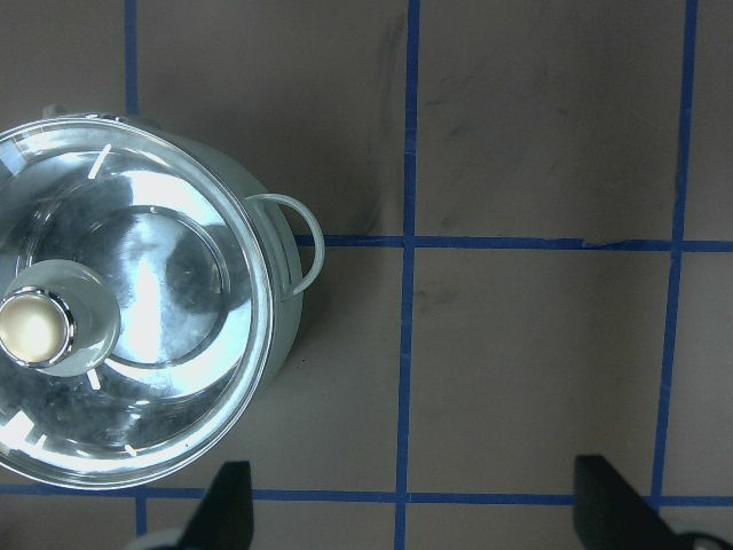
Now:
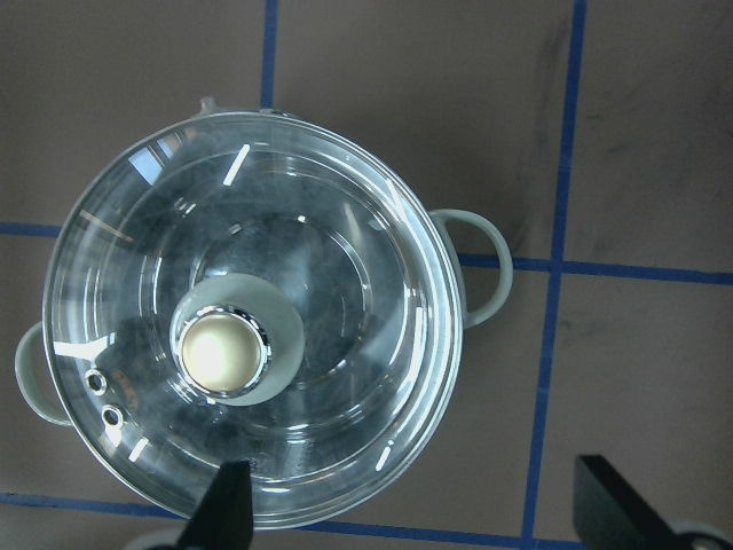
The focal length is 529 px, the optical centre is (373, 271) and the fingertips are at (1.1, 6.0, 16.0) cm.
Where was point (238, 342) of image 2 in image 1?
[48, 320]
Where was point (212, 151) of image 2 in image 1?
[50, 155]
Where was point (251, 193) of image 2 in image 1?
[105, 191]
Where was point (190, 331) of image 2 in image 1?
[6, 308]
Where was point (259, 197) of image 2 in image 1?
[114, 195]
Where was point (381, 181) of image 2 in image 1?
[198, 172]
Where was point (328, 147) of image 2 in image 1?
[150, 145]
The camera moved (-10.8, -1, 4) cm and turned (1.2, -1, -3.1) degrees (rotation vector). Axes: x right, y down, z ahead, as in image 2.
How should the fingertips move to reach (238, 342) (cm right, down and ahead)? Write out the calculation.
In image 1: (48, 320)
Lens distortion: small
With the camera's turn undone = (48, 320) rotated by (-1.2, 1, 3.1) degrees = (58, 313)
Shift in x = 58 - 238 = -180 px
Pixels from centre = 58 - 373 = -315 px
Depth = (focal length * move right - pixels from centre * move ahead) / shift = (529 * (-10.8) - (-315) * 4) / (-180) = (-5713.2 - (-1260)) / (-180) = -4453.2 / (-180) = 24.7 cm
Right of the camera = (x - centre x) * depth / focal length = (238 - 373) * 24.7 / 529 = -6.3 cm
Down from the camera = (y - centre y) * depth / focal length = (342 - 271) * 24.7 / 529 = 3.3 cm
From the fingertips = (right, down, depth) - fingertips = (-6.3, 3.3, 24.7) - (1.1, 6.0, 16.0) = (-7.4, -2.7, 8.7) cm
Between the fingers? no
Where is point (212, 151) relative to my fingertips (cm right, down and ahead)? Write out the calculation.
In image 1: (50, 155)
Lens distortion: small
With the camera's turn undone = (50, 155) rotated by (-1.2, 1, 3.1) degrees = (70, 151)
Shift in x = 70 - 212 = -142 px
Pixels from centre = 70 - 373 = -303 px
Depth = (focal length * move right - pixels from centre * move ahead) / shift = (529 * (-10.8) - (-303) * 4) / (-142) = (-5713.2 - (-1212)) / (-142) = -4501.2 / (-142) = 31.7 cm
Right of the camera = (x - centre x) * depth / focal length = (212 - 373) * 31.7 / 529 = -9.6 cm
Down from the camera = (y - centre y) * depth / focal length = (151 - 271) * 31.7 / 529 = -7.2 cm
From the fingertips = (right, down, depth) - fingertips = (-9.6, -7.2, 31.7) - (1.1, 6.0, 16.0) = (-10.7, -13.2, 15.7) cm
Between the fingers? no
